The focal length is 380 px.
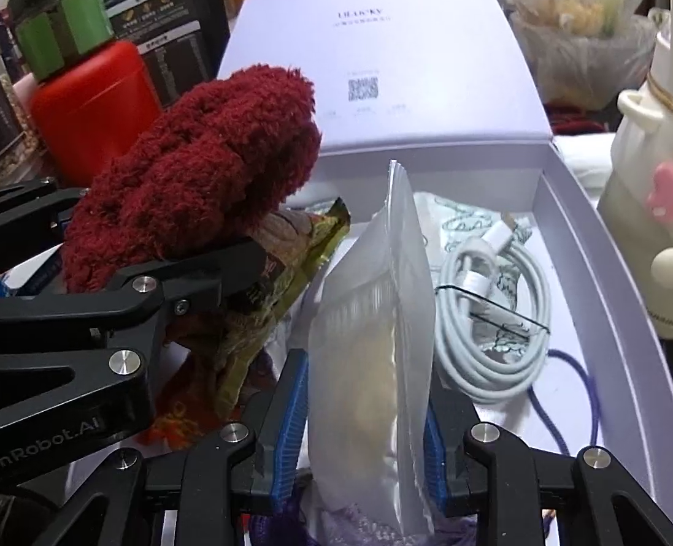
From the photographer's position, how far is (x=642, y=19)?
215 millimetres

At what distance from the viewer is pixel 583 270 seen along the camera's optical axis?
0.16 meters

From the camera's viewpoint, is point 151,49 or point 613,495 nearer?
point 613,495

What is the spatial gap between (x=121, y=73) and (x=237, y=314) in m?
0.21

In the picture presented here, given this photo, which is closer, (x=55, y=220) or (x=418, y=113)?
(x=55, y=220)

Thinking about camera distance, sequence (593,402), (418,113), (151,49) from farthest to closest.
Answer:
1. (151,49)
2. (418,113)
3. (593,402)

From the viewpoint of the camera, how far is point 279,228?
15.1 cm

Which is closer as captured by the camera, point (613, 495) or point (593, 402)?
point (613, 495)

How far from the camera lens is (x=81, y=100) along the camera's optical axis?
0.20m

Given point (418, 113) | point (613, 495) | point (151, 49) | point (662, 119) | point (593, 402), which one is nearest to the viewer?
point (613, 495)

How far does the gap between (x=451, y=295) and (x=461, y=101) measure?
129mm

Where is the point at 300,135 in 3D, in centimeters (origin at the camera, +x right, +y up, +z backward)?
(-1.2, 4.4, -11.6)

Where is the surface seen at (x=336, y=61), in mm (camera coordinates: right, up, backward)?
(-2, 143, -228)

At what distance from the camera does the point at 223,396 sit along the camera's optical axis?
0.461 ft

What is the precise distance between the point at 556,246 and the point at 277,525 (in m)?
0.20

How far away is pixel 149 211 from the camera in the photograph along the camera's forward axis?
0.09 metres

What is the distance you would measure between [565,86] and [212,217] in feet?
1.18

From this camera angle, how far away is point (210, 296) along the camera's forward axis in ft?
0.34

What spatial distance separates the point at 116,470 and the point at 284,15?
1.059ft

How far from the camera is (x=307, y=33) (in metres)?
0.24

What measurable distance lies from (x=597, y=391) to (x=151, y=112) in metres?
0.34

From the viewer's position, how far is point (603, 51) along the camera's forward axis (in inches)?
9.48

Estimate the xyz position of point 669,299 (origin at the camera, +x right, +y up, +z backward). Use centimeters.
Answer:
(14.1, -1.3, -11.4)
